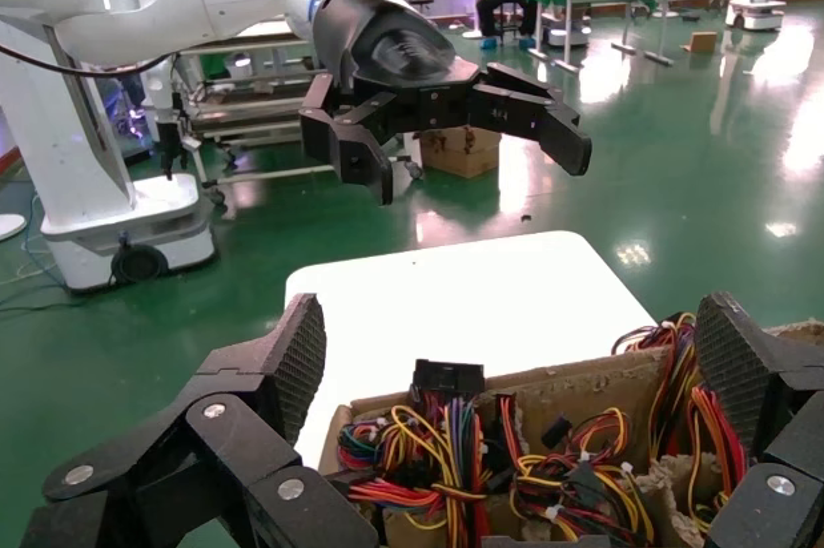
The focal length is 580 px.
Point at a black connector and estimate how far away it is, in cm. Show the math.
Position in the image: (447, 378)
Edges: (413, 374), (483, 381)
Size in pixels = sqrt((483 - 413)**2 + (381 - 374)**2) = 70 px
Real size ~ 5.2 cm
Depth = focal length * real size / size in pixels = 580 * 5.2 / 70 = 43.1 cm
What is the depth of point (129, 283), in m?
2.365
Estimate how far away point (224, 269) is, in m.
2.434
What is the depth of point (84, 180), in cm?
202.3
